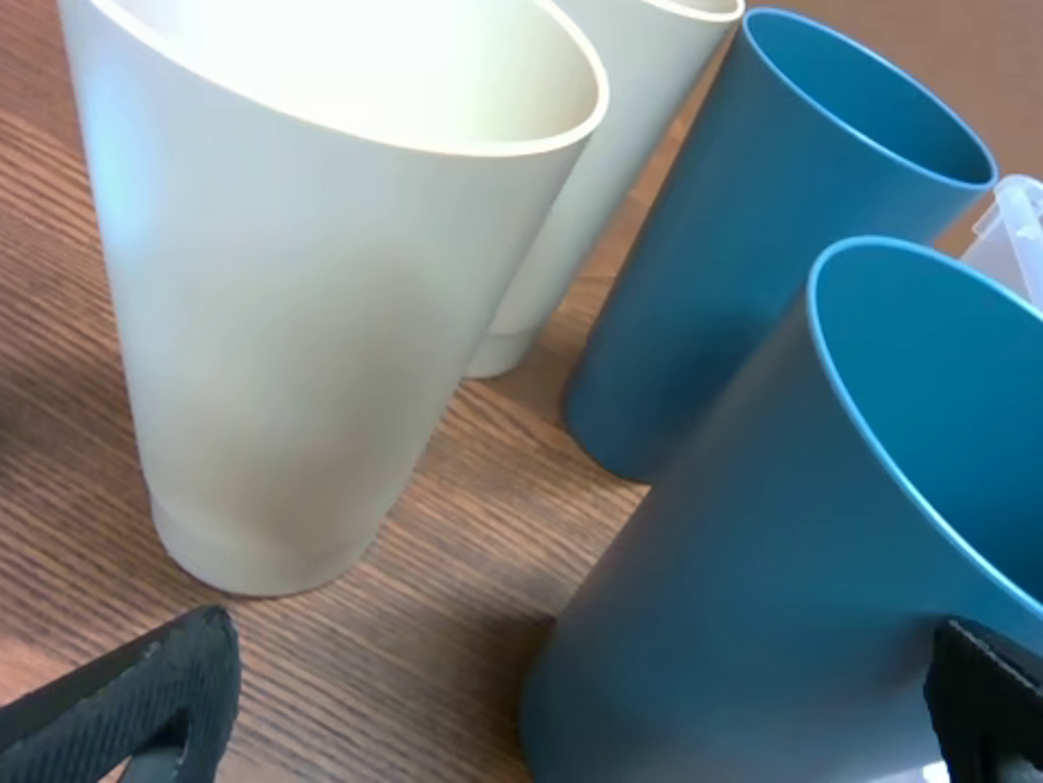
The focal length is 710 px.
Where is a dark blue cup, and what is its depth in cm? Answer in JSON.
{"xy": [831, 155], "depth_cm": 18.9}
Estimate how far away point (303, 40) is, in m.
0.16
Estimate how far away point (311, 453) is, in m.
0.15
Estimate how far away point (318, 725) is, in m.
0.20
